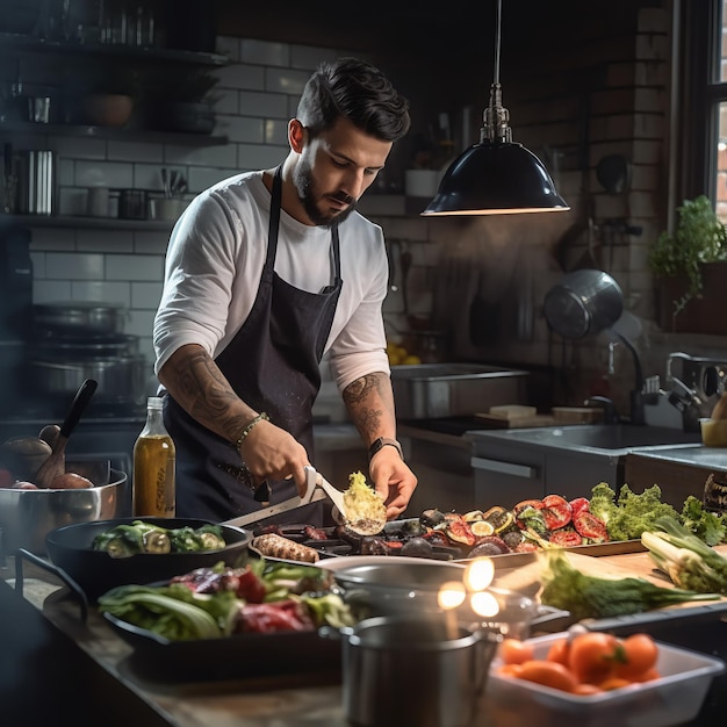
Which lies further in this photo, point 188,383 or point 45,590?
point 188,383

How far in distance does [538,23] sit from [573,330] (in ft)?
5.40

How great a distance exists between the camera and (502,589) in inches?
80.7

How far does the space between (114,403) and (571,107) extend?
2.57 meters

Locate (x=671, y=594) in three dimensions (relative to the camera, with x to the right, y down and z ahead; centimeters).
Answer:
(56, 42, 216)

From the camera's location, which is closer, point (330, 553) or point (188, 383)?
point (330, 553)

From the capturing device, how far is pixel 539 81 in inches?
234

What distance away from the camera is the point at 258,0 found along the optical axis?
605cm

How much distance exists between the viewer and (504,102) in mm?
6156

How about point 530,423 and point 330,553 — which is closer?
point 330,553

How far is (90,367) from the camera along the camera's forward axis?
5293 millimetres

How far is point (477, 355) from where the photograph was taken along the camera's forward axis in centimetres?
641

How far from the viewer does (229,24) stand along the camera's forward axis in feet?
19.7

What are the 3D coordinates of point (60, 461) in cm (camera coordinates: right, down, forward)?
(-67, 22, 266)

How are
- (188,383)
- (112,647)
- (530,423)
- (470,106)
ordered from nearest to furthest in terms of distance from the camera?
(112,647) < (188,383) < (530,423) < (470,106)

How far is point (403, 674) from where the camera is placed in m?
1.50

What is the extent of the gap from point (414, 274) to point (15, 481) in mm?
4137

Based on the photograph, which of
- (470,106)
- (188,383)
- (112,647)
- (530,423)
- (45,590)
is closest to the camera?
(112,647)

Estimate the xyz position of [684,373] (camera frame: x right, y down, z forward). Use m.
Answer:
(1.37, 0.04, 5.11)

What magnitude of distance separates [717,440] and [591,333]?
0.92 metres

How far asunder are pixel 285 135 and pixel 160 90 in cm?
73

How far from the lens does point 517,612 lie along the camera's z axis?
6.16 ft

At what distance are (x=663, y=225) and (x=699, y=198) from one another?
370 mm
